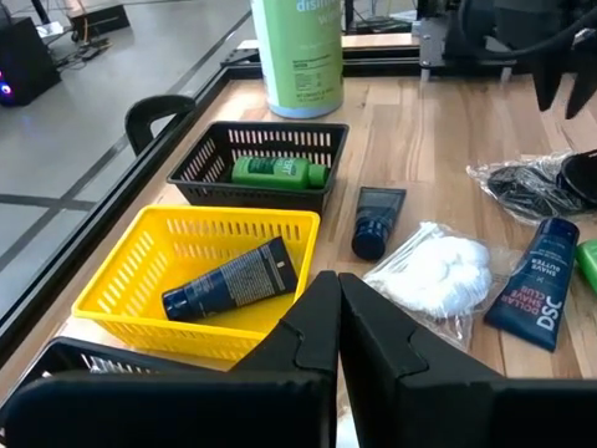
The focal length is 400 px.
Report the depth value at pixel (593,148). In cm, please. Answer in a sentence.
The distance between the lens and pixel (593,148) is 41.8 centimeters.

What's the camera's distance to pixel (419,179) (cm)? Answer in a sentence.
The distance between the lens and pixel (419,179) is 41.5 centimeters.

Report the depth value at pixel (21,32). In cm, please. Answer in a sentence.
The estimated depth of pixel (21,32) from the camera is 288.3 centimeters.

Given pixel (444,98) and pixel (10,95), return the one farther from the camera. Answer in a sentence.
Out of pixel (444,98) and pixel (10,95), the one further from the camera is pixel (10,95).

